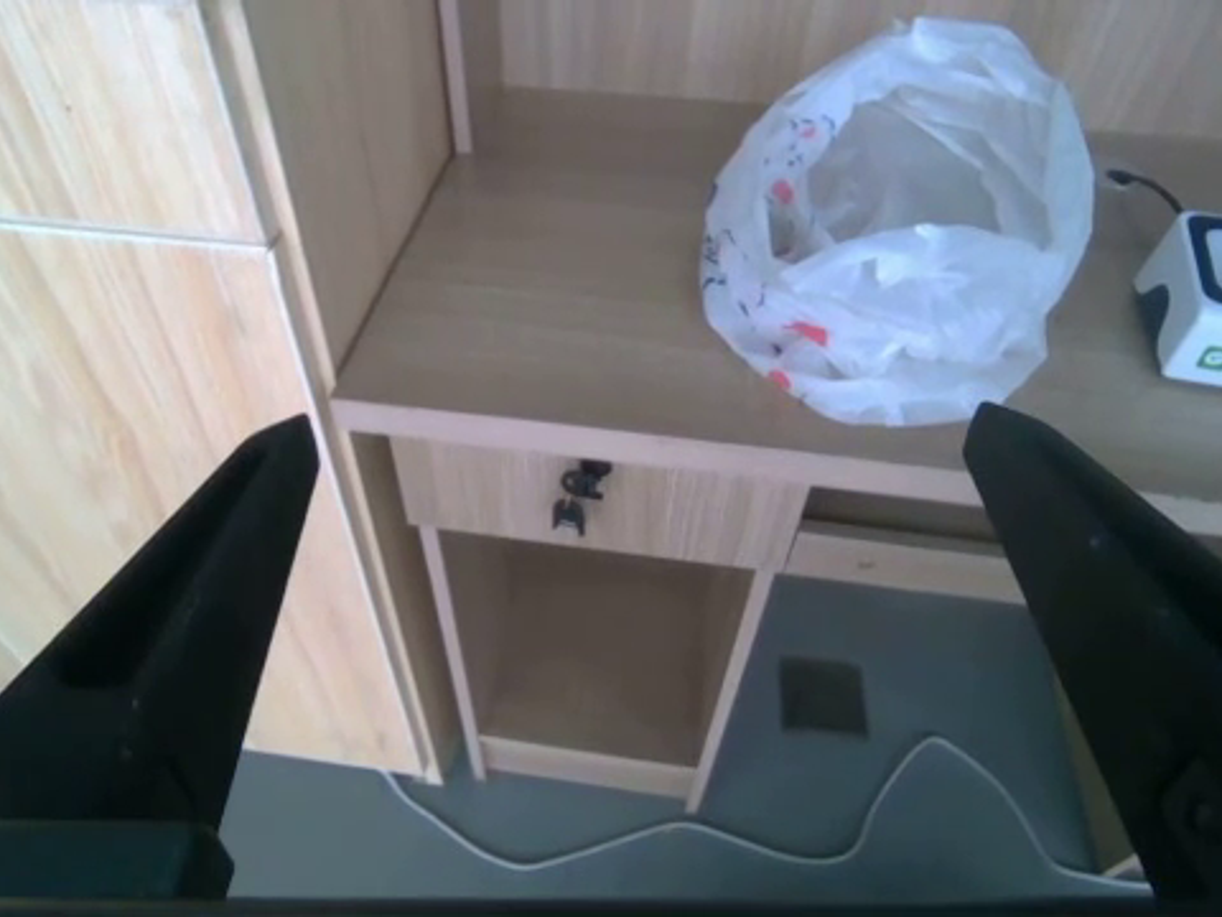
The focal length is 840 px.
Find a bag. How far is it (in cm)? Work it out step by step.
Pixel: (902, 189)
Endpoints: (780, 99), (1041, 361)
Size in the image = sqrt((1041 - 780)**2 + (361 - 99)**2) = 370 px
Real size ~ 26.2 cm
Depth = focal length * real size / size in the image = 840 * 26.2 / 370 = 59.5 cm
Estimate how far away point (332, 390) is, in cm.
54.5
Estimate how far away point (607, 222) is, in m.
0.669
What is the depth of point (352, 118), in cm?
52.5
